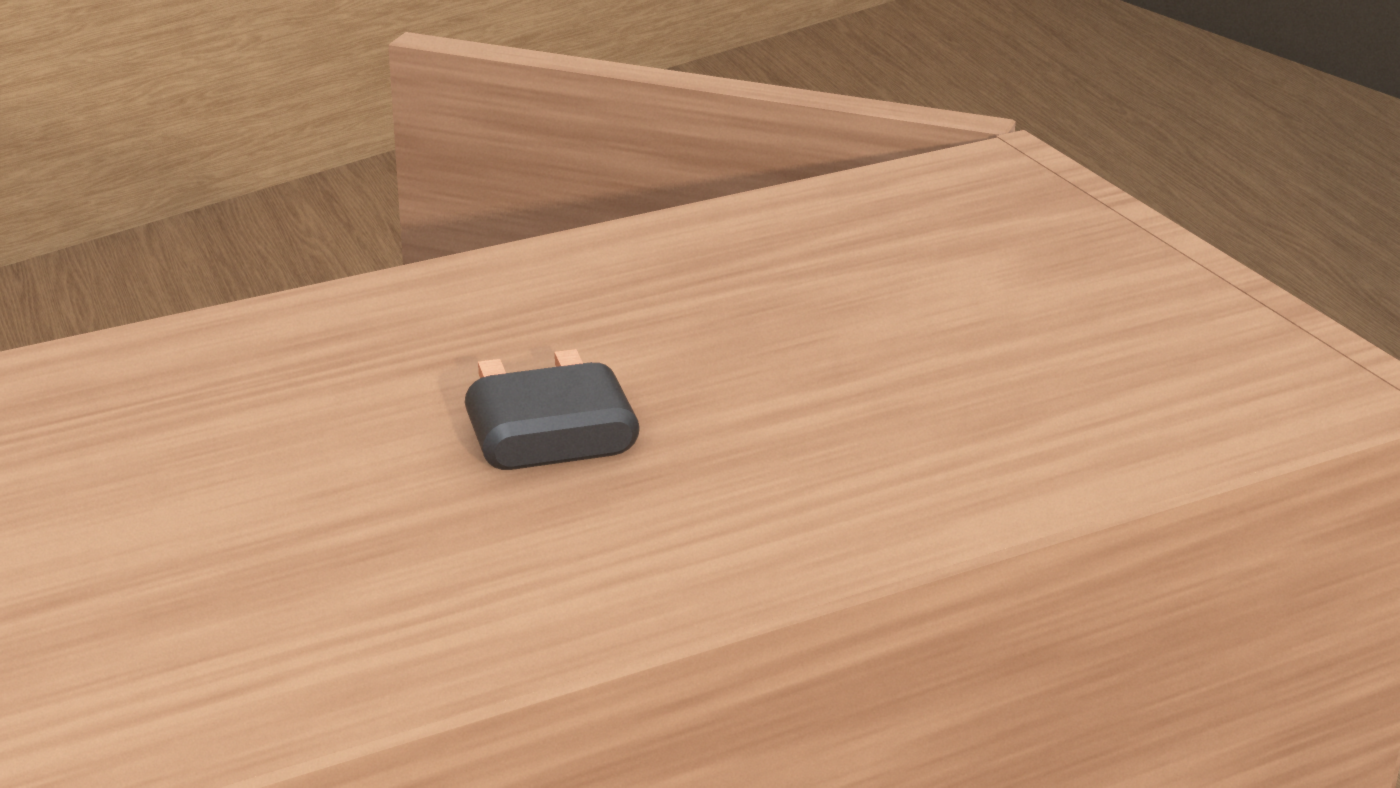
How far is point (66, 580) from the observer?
1.814ft

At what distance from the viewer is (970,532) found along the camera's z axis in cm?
57.4

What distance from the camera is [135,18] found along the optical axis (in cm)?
358.2

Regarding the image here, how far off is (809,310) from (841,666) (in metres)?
0.157

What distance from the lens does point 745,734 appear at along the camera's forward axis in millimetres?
548

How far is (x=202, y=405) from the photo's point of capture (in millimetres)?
628

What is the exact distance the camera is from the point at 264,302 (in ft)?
2.238

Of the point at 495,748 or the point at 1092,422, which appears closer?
the point at 495,748

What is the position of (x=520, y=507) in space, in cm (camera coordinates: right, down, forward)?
(-4.7, 2.9, 58.3)

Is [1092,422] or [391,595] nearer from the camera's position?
[391,595]

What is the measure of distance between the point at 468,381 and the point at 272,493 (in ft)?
0.248

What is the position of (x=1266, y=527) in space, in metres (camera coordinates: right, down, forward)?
(0.153, 0.036, 0.606)

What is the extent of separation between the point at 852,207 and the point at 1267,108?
3.638m

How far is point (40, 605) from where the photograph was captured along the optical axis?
0.544m

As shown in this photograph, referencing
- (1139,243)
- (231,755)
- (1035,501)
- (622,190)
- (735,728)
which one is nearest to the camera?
(231,755)

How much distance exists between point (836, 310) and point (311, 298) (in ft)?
0.524

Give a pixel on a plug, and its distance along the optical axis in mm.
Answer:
(550,413), 596 mm

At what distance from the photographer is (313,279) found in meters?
3.569
